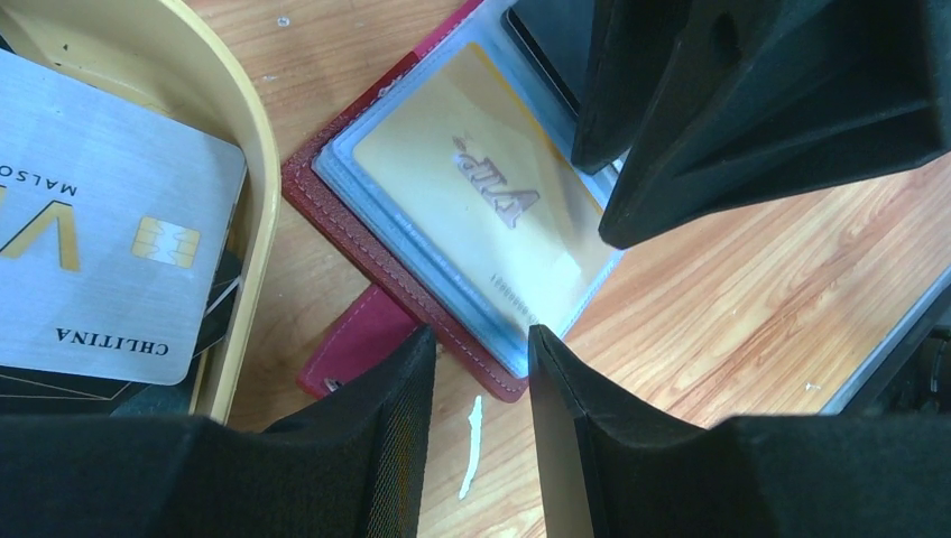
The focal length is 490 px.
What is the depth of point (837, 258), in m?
0.271
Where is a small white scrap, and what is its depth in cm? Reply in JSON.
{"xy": [477, 406], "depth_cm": 16.3}
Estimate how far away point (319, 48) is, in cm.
13.7
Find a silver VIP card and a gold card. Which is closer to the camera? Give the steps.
Silver VIP card: at (120, 182), depth ≈ 9.6 cm
Gold card: at (460, 156), depth ≈ 14.5 cm
Comparison: 9.6 < 14.5
Closer: silver VIP card
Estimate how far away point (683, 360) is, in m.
0.211
